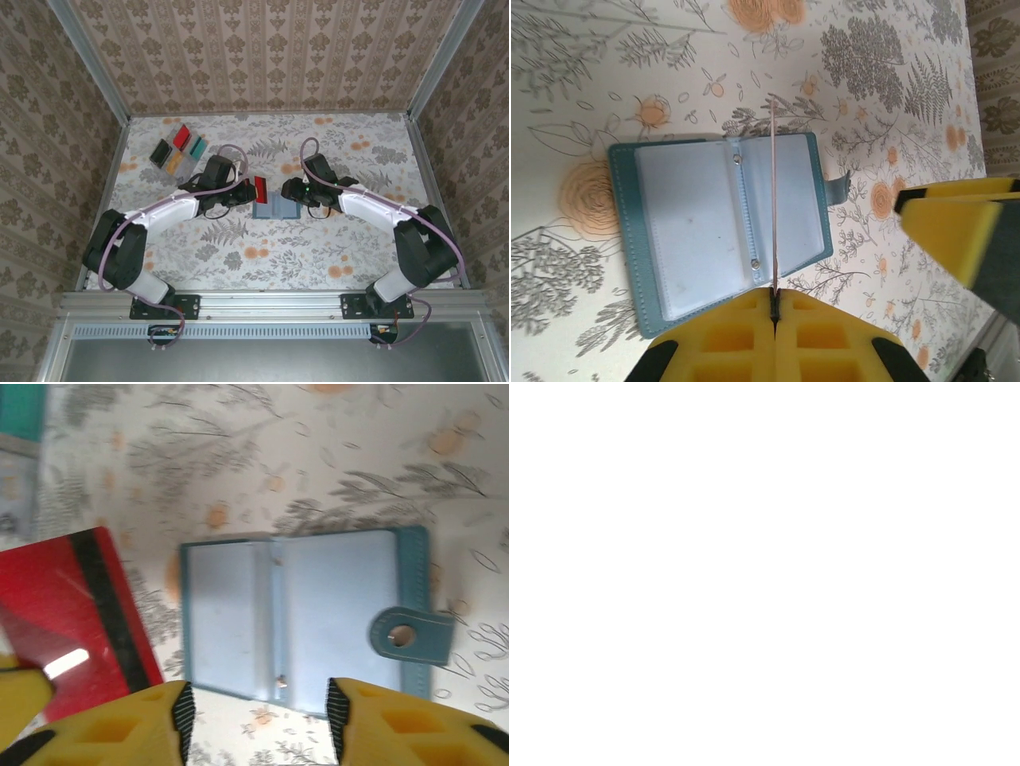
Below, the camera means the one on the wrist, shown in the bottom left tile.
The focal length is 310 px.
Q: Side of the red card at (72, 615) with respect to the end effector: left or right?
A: left
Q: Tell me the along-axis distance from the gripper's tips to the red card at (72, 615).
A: approx. 4.6cm
